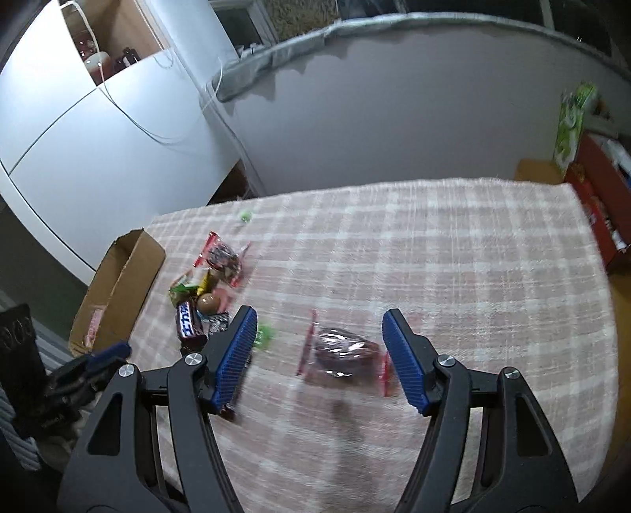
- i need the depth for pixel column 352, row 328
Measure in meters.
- 0.194 meters
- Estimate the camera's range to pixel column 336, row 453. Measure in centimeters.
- 13.1 centimeters
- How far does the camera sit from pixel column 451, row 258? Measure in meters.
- 0.196 meters
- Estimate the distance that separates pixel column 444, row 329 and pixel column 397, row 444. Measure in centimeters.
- 9.5 centimeters
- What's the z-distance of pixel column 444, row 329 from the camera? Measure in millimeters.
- 164 millimeters
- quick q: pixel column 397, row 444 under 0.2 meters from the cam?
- yes
